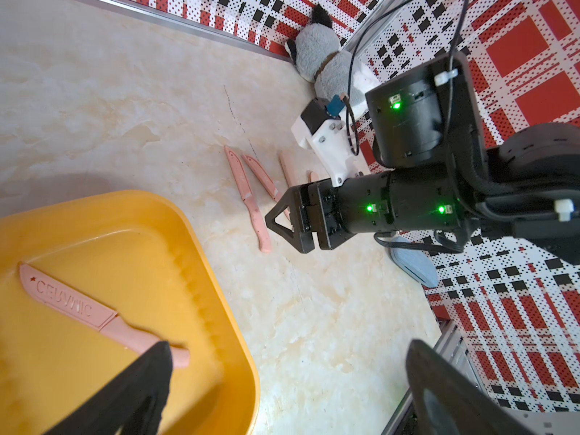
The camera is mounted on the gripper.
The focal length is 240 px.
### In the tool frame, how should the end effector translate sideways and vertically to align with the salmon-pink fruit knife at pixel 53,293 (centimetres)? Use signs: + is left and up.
(+21.1, -7.1)

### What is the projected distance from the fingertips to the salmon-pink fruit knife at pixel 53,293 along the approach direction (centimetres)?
10.4

